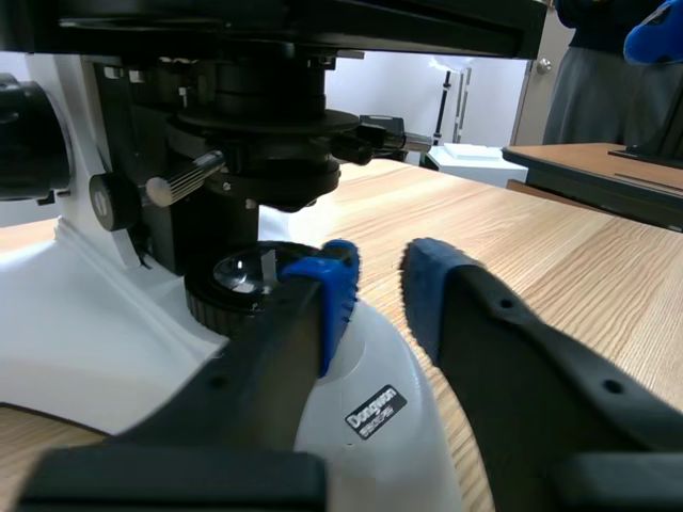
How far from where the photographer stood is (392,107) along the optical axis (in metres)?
2.773

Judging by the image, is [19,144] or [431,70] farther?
[431,70]

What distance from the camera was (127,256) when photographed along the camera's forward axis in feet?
0.619

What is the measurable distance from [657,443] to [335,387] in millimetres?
99

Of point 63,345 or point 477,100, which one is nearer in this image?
point 63,345

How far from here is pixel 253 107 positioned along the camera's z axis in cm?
13.6

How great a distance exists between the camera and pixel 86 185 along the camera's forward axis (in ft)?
0.613

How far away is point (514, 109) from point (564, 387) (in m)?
3.205

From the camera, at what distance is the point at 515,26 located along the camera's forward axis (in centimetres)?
12.1

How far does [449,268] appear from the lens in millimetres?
123

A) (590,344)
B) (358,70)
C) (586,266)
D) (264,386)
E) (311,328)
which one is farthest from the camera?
(358,70)

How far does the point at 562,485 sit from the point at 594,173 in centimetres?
90.0

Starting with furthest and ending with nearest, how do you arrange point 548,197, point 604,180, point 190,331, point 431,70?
point 431,70 > point 548,197 > point 604,180 > point 190,331

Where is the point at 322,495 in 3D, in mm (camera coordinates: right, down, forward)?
(-3, 28, 51)

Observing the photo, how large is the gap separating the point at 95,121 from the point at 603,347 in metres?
0.323

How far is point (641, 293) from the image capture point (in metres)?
0.357

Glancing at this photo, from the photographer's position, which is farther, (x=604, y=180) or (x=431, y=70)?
(x=431, y=70)

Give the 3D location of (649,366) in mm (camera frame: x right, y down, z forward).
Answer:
(196, 66, 267)

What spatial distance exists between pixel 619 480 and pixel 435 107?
10.396 feet

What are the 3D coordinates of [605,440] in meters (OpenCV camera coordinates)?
(0.045, 0.031, 0.072)

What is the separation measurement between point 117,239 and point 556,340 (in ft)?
0.579

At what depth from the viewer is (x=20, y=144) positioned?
17.5cm

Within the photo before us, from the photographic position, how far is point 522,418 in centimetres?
9.3
